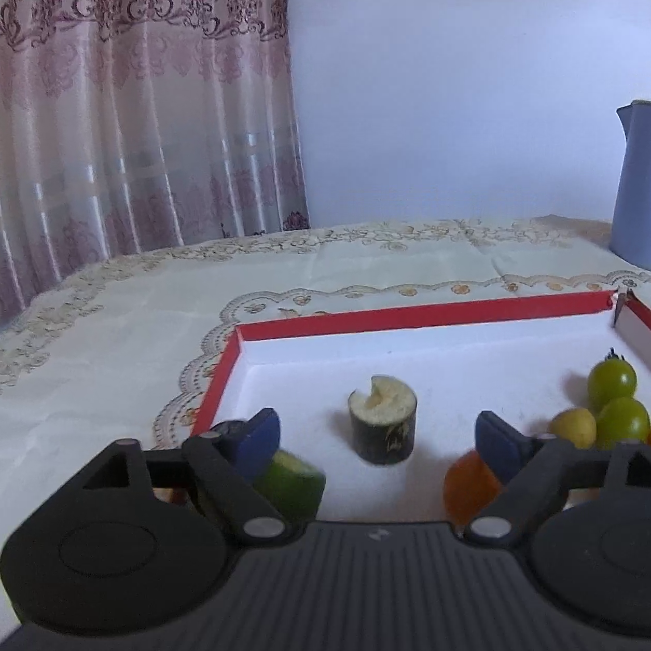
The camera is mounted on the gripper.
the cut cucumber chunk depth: 7.0 inches
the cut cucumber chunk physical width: 1.3 inches
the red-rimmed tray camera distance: 10.9 inches
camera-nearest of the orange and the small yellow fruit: the orange
